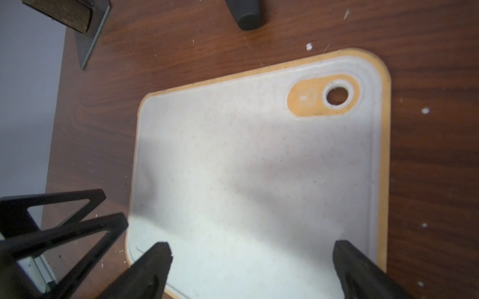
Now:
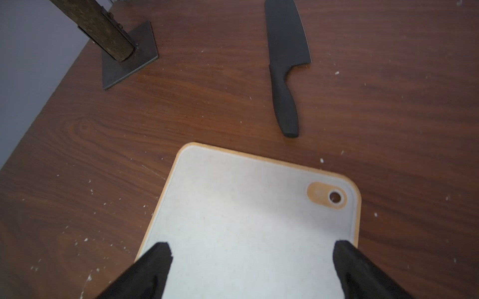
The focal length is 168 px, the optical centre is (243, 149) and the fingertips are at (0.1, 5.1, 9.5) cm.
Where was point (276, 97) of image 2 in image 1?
out of view
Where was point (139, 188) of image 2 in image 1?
[120, 159]
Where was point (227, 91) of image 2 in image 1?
[174, 7]
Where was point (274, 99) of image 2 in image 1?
out of view
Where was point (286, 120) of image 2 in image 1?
[234, 2]
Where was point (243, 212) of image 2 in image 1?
[209, 160]
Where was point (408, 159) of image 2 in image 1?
out of view
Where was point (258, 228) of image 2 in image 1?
[229, 176]
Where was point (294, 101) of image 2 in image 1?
out of view
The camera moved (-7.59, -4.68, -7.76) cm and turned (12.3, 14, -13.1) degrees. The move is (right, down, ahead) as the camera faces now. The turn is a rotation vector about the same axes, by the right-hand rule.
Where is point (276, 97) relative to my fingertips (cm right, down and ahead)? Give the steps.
In image 1: out of view, so can't triangulate
Depth ≈ 26.3 cm
Right of the camera ≈ 5.2 cm
Down from the camera ≈ -7.6 cm
From the fingertips = (right, down, depth) - fingertips = (5.2, -7.6, 26.3) - (0.1, 5.1, 9.5) = (5.1, -12.7, 16.8) cm
Between the fingers? no
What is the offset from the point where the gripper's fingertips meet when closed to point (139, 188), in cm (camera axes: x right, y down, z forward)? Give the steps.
In image 1: (120, 159)
Lens distortion: small
Without the rotation = (120, 159) rotated by (-12.3, -14, 13.1) degrees = (34, 161)
Disparity in x = 34 - 139 = -105 px
Pixels from centre = 34 - 243 = -209 px
Depth = (focal length * move right - pixels from centre * move ahead) / disparity = (168 * (-7.59) - (-209) * (-7.76)) / (-105) = (-1275.12 - 1621.84) / (-105) = -2896.96 / (-105) = 27.6 cm
Right of the camera ≈ -17.2 cm
Down from the camera ≈ 5.9 cm
From the fingertips = (right, down, depth) - fingertips = (-17.2, 5.9, 27.6) - (0.1, 5.1, 9.5) = (-17.3, 0.8, 18.1) cm
Between the fingers? no
